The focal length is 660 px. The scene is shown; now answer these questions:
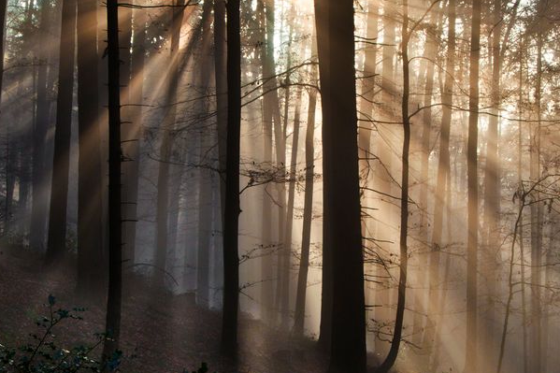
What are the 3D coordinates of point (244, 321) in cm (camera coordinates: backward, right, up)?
(-1943, -102, -393)

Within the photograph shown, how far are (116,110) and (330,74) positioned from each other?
3.44m

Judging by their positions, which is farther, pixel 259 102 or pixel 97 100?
pixel 259 102

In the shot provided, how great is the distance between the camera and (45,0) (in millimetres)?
25119

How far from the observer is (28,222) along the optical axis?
116ft

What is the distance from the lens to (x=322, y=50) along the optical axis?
428 inches

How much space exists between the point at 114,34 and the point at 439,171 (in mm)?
12050

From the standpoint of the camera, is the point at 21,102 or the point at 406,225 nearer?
the point at 406,225

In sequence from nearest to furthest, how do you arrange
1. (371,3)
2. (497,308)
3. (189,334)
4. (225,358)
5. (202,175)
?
(225,358) → (189,334) → (371,3) → (202,175) → (497,308)

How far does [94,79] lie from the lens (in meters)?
14.1

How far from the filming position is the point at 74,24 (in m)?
15.4

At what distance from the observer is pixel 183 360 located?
1251 cm

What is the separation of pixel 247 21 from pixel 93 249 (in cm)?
995

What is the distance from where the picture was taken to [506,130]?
30263 mm

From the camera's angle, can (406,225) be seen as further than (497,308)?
No

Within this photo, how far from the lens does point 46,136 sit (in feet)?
92.6

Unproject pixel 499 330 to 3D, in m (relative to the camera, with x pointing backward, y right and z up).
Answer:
(-35.51, 12.06, -7.91)

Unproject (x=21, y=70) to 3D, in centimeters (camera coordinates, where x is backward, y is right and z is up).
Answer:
(-2942, -1119, 506)

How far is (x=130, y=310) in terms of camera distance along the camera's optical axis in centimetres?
1560

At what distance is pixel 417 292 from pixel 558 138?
9252 millimetres

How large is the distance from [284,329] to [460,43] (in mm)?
10336

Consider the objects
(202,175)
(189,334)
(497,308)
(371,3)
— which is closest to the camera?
(189,334)

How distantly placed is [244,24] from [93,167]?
27.8 ft
